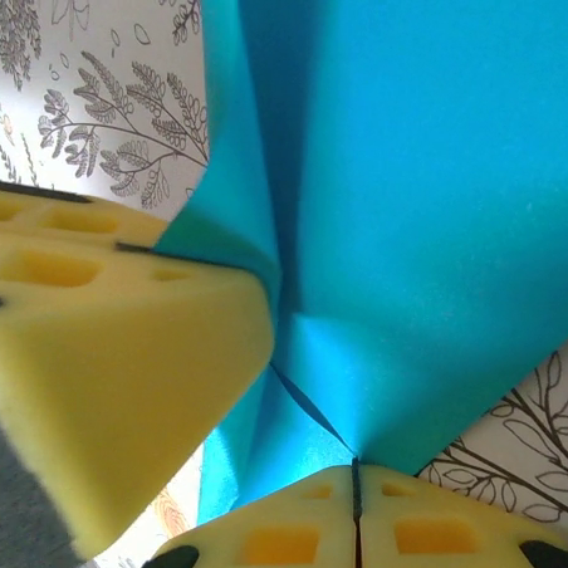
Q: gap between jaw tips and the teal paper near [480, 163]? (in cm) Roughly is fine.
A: 6 centimeters.
